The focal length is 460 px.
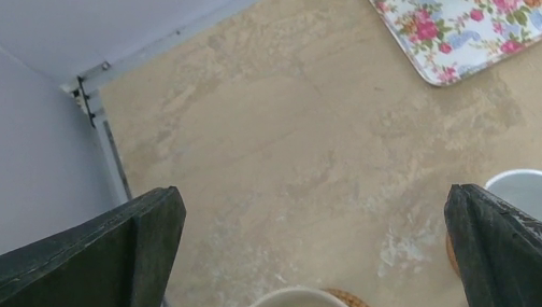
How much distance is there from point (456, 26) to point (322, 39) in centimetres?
15.0

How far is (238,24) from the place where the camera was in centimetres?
56.0

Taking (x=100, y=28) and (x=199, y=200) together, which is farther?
(x=100, y=28)

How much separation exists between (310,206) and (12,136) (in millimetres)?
282

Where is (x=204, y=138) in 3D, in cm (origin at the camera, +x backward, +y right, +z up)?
(-51.6, -6.9, 1.7)

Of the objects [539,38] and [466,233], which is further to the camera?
[539,38]

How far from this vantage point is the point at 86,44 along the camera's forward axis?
57.3 cm

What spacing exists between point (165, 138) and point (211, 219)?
4.40 inches

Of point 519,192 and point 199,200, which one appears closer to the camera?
point 519,192

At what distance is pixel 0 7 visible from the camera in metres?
0.492

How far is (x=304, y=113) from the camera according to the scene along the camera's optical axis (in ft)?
1.613

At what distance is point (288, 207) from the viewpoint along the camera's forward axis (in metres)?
0.460

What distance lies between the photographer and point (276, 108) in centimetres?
50.3

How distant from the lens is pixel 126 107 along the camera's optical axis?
0.560 m

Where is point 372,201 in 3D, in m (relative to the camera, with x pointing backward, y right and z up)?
(-0.437, 0.098, -0.046)

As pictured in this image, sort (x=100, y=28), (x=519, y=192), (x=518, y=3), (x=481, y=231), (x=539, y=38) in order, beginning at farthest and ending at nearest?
(x=100, y=28), (x=518, y=3), (x=539, y=38), (x=519, y=192), (x=481, y=231)

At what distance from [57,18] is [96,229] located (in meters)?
0.488

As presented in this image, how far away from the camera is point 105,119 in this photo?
1.907 feet

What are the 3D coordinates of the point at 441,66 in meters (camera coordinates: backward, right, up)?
(-0.461, 0.179, 0.091)

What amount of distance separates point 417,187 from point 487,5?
221 millimetres

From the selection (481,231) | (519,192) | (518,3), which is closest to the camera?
(481,231)

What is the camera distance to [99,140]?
59.4cm
